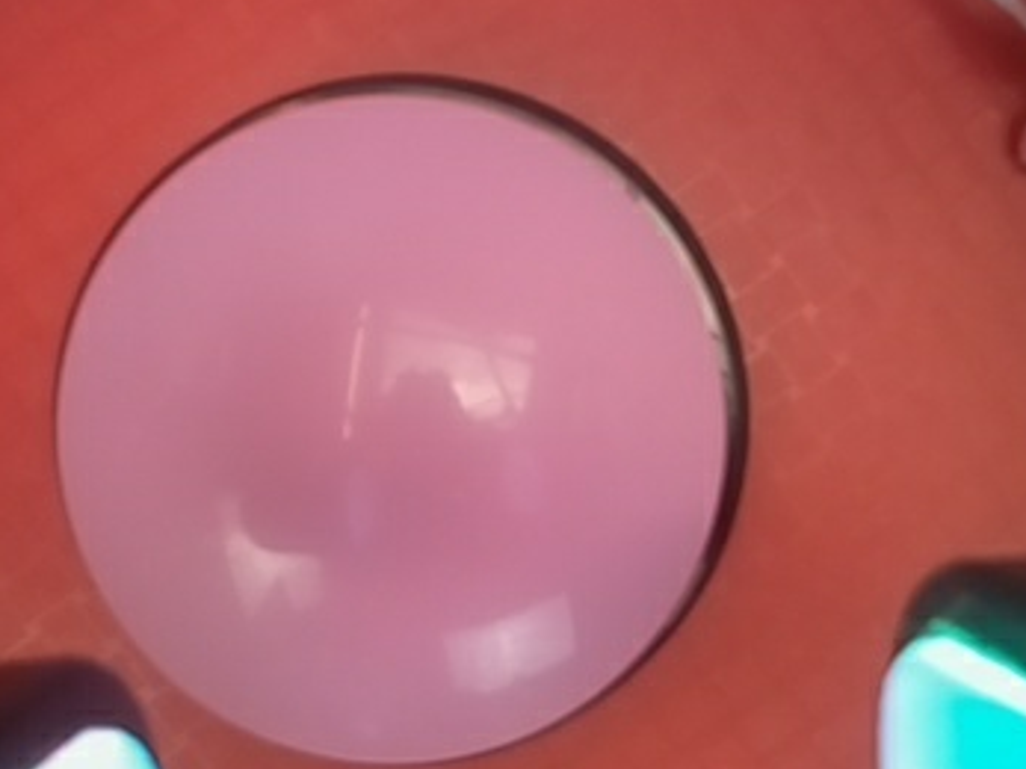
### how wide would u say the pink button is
7.2cm

